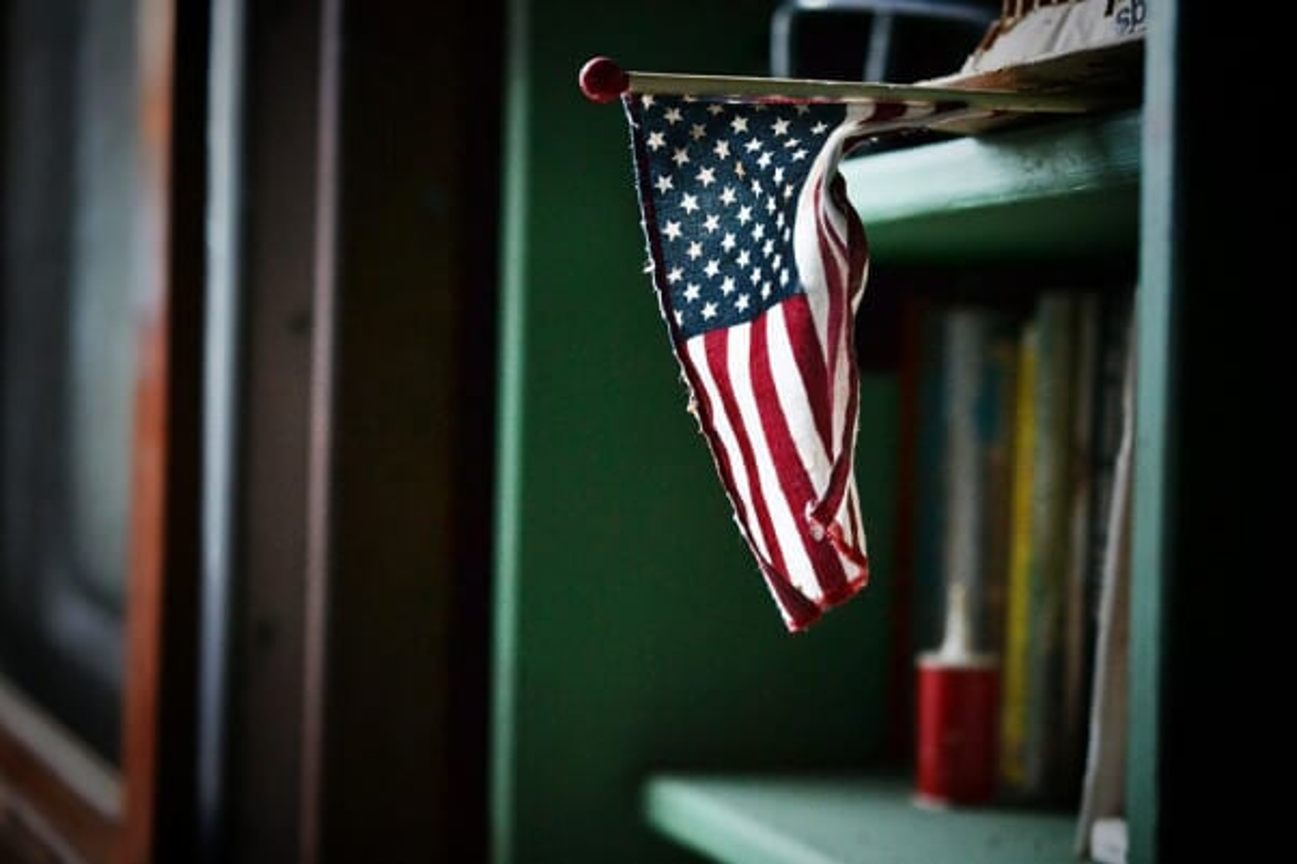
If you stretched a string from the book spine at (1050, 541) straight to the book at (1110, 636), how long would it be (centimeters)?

Looks like 11.9 cm.

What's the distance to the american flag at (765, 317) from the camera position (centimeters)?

Maybe 84.3 cm.

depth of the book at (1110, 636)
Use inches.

That's 36.5 in.

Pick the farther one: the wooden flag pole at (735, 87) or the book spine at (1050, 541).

The book spine sits farther back.

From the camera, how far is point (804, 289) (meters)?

It's about 0.831 m away.

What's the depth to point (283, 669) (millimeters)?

Point (283, 669) sits about 1195 mm away.

